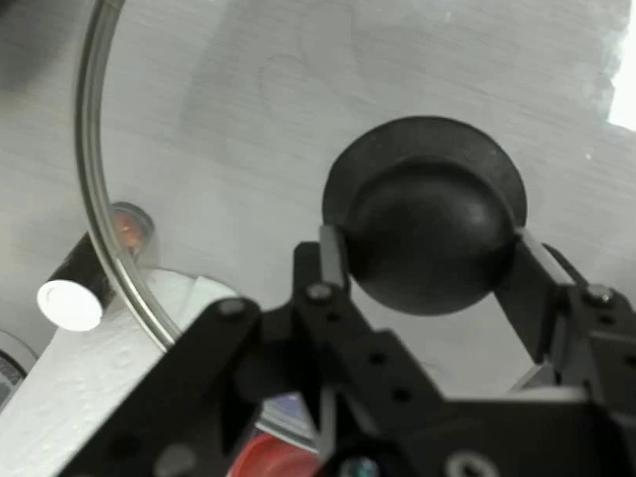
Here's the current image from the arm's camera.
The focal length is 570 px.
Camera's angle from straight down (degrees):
37 degrees
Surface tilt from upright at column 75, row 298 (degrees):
87 degrees
